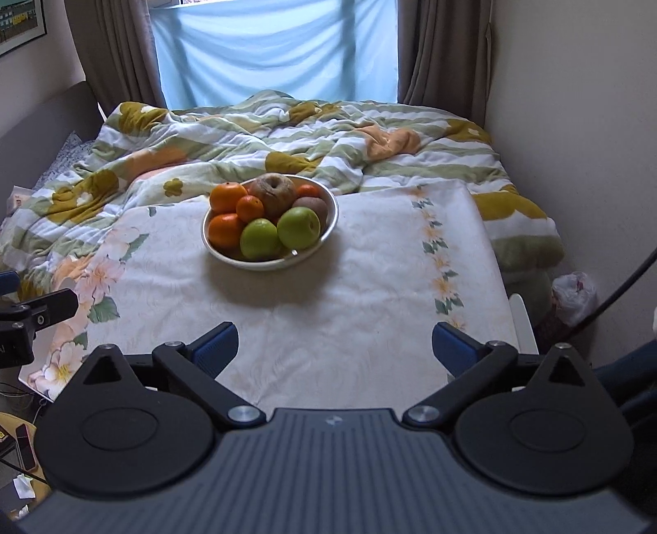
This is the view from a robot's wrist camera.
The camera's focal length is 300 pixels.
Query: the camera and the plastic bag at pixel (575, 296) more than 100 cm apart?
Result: No.
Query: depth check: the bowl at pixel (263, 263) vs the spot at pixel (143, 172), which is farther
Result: The spot at pixel (143, 172).
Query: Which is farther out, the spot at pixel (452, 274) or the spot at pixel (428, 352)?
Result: The spot at pixel (452, 274).
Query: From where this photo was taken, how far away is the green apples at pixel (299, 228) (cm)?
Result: 35.3 cm.
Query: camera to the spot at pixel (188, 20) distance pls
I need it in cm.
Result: 110.3 cm.
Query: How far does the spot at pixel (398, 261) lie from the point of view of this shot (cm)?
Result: 38.9 cm.
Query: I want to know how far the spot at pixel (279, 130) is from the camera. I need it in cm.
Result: 109.7 cm.
